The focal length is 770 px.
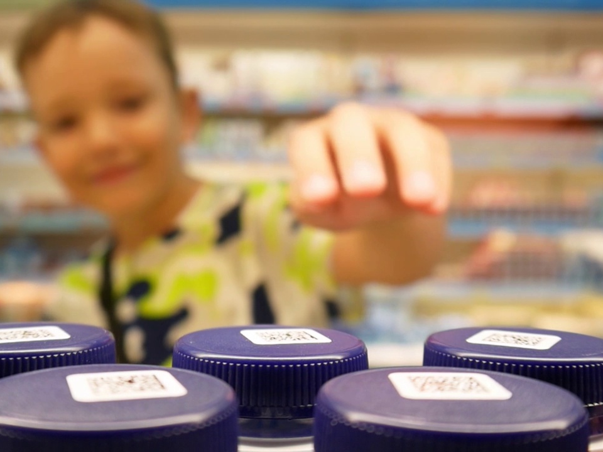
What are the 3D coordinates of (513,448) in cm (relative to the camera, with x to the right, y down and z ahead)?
(11, 11, 39)

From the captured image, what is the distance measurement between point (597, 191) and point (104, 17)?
2518 millimetres

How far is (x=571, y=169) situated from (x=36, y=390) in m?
3.46

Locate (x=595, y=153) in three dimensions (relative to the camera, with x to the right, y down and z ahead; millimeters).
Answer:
(1219, -302, 3243)

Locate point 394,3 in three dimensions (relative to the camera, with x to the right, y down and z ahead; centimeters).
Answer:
(39, -93, 324)

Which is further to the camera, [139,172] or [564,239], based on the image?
[564,239]

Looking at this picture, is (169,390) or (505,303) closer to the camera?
(169,390)

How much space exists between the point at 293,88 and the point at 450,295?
110 centimetres

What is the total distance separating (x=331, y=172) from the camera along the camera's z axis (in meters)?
0.81

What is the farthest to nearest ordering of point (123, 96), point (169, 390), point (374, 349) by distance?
point (374, 349), point (123, 96), point (169, 390)

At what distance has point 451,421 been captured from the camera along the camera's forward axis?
0.40 m

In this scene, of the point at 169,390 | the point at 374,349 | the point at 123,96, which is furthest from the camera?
the point at 374,349

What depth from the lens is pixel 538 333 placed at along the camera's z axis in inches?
25.5

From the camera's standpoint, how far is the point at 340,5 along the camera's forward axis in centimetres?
324

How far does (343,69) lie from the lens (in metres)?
3.33

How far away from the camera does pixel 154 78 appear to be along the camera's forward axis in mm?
1649

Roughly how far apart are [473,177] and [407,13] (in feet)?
2.65

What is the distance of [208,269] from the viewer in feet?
5.31

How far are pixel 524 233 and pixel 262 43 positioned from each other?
1.44 m

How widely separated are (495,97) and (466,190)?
0.53 metres

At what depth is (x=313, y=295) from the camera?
59.2 inches

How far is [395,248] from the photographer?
1292 millimetres

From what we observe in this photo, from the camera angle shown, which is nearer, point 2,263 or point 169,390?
point 169,390
